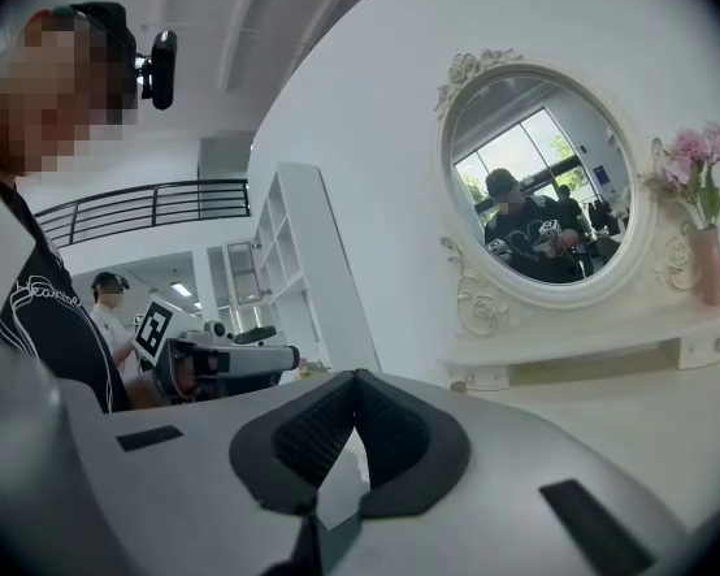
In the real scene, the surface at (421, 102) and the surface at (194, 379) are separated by 82.4 cm, point to point.
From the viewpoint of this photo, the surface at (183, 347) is 15.7 cm away.
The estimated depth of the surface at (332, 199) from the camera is 98.1 cm.
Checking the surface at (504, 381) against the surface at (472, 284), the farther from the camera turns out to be the surface at (472, 284).
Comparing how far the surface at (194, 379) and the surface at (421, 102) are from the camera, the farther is the surface at (421, 102).
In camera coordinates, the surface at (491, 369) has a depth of 40.2 cm.
